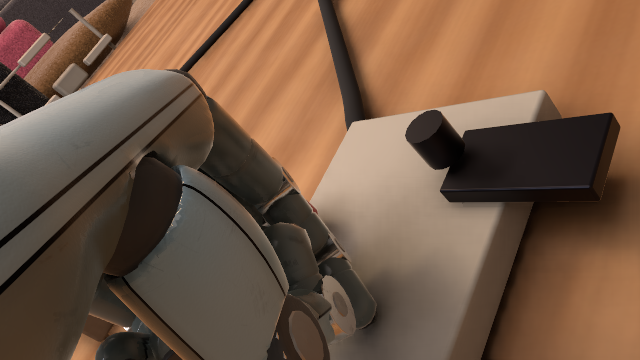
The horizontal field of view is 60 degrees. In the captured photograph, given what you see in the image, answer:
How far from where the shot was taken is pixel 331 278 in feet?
0.535

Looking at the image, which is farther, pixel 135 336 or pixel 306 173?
pixel 306 173

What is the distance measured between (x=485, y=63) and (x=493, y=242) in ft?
0.437

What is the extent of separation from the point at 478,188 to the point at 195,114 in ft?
0.344

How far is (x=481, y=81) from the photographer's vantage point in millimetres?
281

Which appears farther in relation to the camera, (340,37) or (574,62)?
(340,37)

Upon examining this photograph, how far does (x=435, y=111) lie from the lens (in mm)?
202

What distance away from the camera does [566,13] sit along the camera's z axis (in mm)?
269

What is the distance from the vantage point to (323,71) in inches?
16.53

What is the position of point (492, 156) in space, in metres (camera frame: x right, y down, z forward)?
(0.062, -0.008, 0.198)

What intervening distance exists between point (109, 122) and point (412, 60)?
264 mm

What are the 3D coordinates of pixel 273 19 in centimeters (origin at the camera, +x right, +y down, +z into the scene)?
(-5.0, -17.3, 59.2)

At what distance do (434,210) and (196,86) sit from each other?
10.6cm

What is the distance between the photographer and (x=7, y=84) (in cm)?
160.1

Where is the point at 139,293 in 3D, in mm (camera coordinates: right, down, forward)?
(-35, 22, 105)

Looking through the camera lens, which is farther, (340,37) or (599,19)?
(340,37)

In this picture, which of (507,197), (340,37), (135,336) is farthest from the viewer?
(340,37)

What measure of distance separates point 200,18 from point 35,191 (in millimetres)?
835

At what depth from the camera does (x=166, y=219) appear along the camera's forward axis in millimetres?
104

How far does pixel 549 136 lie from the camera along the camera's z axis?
0.185 meters

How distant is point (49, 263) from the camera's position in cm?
7.1

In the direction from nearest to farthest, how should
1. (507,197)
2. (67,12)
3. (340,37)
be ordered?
(507,197), (340,37), (67,12)
